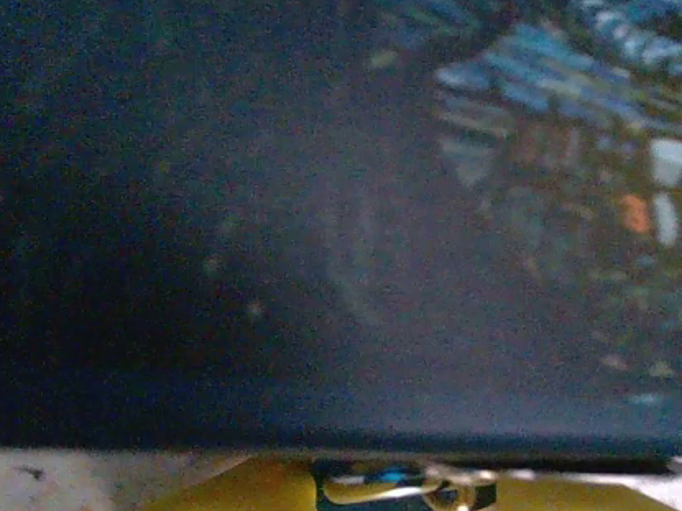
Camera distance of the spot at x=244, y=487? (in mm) Close to 78mm.
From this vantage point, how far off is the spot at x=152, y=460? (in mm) Close to 95mm.
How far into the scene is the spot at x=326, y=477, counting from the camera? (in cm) Roughly 7.9cm.
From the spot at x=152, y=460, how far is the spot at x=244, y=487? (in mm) About 24mm.
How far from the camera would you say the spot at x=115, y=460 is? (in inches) 3.7in.
